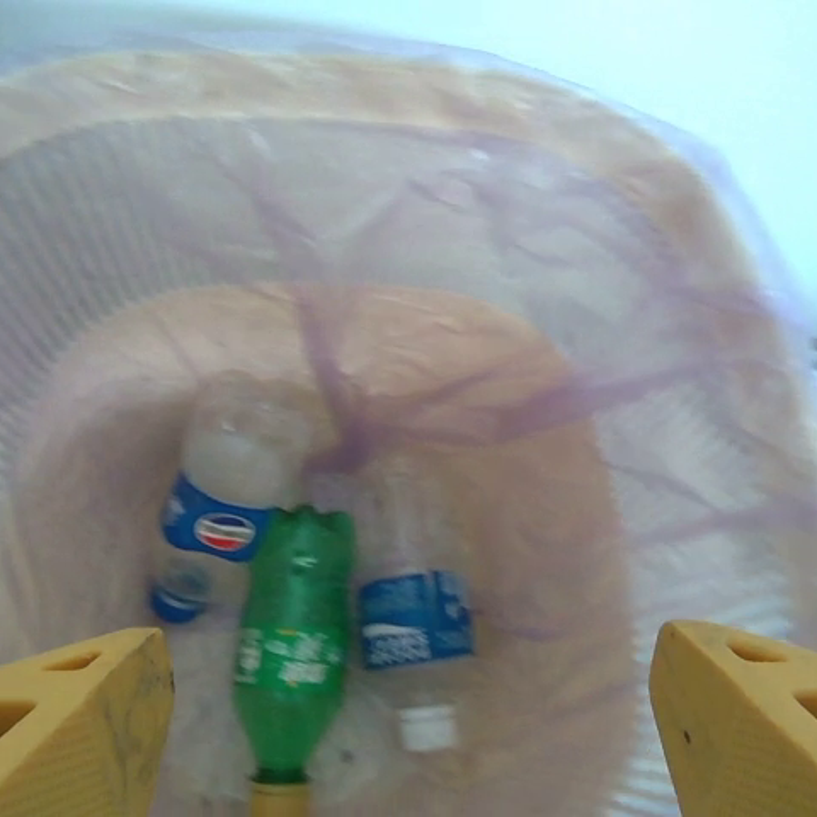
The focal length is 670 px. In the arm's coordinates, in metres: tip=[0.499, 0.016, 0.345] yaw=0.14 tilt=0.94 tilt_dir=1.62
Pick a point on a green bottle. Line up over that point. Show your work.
Green bottle: pixel (293, 637)
Where the gripper would land: (351, 739)
Offset right in the image ≈ -0.032 m
Offset up in the image ≈ 0.046 m
Image right, in the arm's axes = (cos(yaw), sin(yaw)) = (cos(0.14), sin(0.14)) = (0.990, 0.140)
Image up, in the arm's axes = (-sin(yaw), cos(yaw)) = (-0.140, 0.990)
Move = offset right · image right + offset up · image up = -0.032 · (0.990, 0.140) + 0.046 · (-0.140, 0.990) = (-0.038, 0.041) m
Target = tip + move = (0.499, 0.016) + (-0.038, 0.041) = (0.461, 0.057) m
Length of the move = √((-0.038)² + 0.041²) = 0.056 m
Lined up before moving (within 0.02 m)? 0.056 ≥ 0.02, so no
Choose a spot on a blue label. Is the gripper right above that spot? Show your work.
Blue label: pixel (414, 617)
Where the gripper would land: (351, 739)
Offset right in the image ≈ 0.031 m
Offset up in the image ≈ 0.057 m
Image right, in the arm's axes = (cos(yaw), sin(yaw)) = (cos(0.14), sin(0.14)) = (0.990, 0.140)
Image up, in the arm's axes = (-sin(yaw), cos(yaw)) = (-0.140, 0.990)
Move = offset right · image right + offset up · image up = 0.031 · (0.990, 0.140) + 0.057 · (-0.140, 0.990) = (0.023, 0.061) m
Target = tip + move = (0.499, 0.016) + (0.023, 0.061) = (0.522, 0.077) m
Length of the move = √(0.023² + 0.061²) = 0.065 m
Lined up (within 0.02 m)? 0.065 ≥ 0.02, so no
